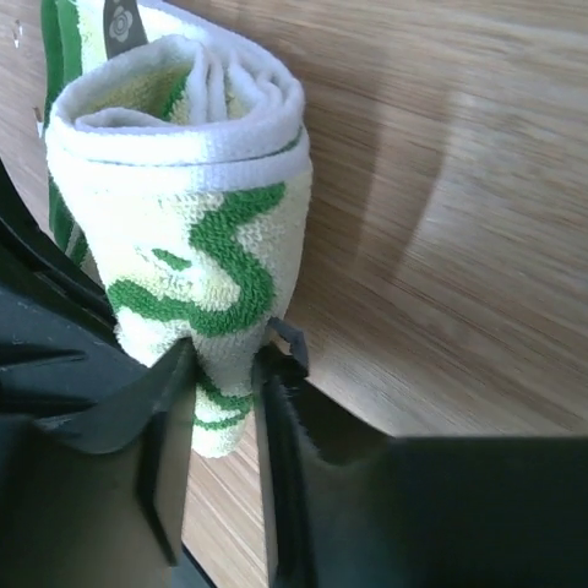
Measured at the fingertips, my distance to the towel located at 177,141 is 7.4 centimetres.
The approach-axis offset between the TCP and the grey fabric tag located at 125,33 is 7.4 centimetres.
Relative to the jaws, the side-to-side position of the grey fabric tag located at 125,33 is 3.1 centimetres to the left.
